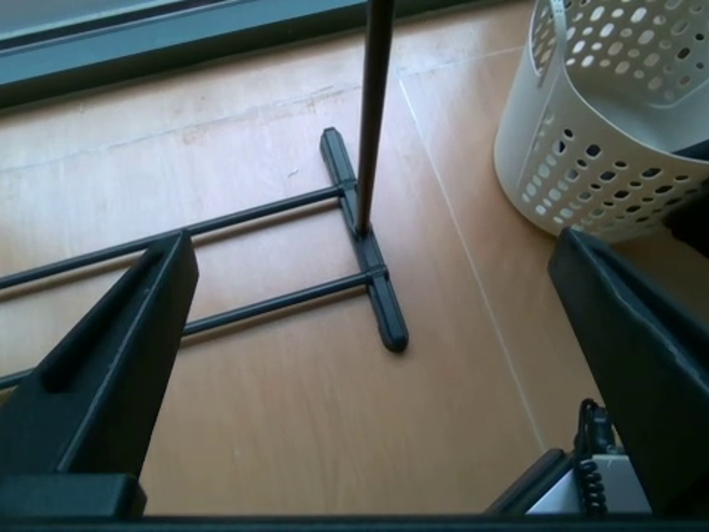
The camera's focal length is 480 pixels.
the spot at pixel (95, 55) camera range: 34.5 inches
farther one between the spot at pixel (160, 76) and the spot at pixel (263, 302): The spot at pixel (160, 76)
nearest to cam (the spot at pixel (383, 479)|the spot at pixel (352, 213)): The spot at pixel (383, 479)
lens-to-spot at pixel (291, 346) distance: 29.1 inches
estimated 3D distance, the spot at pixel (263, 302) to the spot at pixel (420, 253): 10.8 inches
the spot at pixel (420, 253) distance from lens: 32.3 inches
